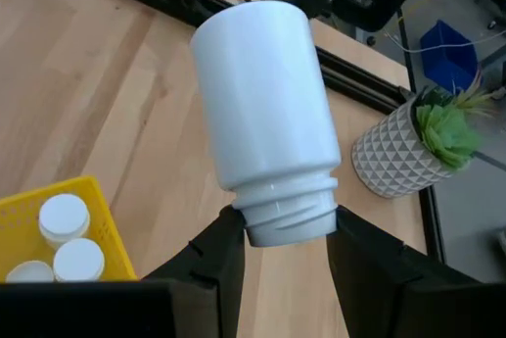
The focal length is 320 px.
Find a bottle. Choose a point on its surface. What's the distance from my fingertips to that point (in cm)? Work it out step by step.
Where the fingertips would meet: pixel (284, 218), depth ≈ 10.9 cm
Bottle: pixel (274, 143), depth ≈ 9.0 cm
Ahead = object depth - fingertip depth = 9.0 - 10.9 = -1.9 cm
Right of the fingertips ≈ -0.5 cm
Down from the fingertips ≈ -2.4 cm
Distance = √(ahead² + right² + down²) = √((-1.9)² + (-0.5)² + (-2.4)²) = 3.1 cm
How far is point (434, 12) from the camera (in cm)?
312.9
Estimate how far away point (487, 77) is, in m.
3.024
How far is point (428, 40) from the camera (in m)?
2.747
